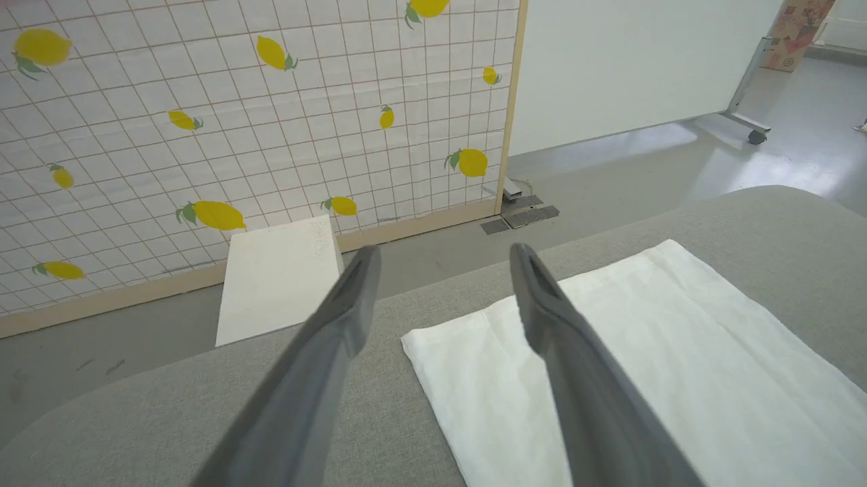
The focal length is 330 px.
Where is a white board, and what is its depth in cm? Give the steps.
Position in the image: (277, 277)
Opposite edges: (222, 291), (341, 257)
Size in pixels = sqrt((341 - 222)**2 + (291 - 257)**2) = 124 px
Actual size ~ 23.6 cm
Distance = focal length * actual size / size in pixels = 330 * 23.6 / 124 = 62.8 cm
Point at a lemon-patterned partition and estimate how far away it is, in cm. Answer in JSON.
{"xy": [238, 122], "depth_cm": 60.0}
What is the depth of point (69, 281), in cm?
68.6
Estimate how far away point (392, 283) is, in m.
0.83
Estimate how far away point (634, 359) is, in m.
0.28
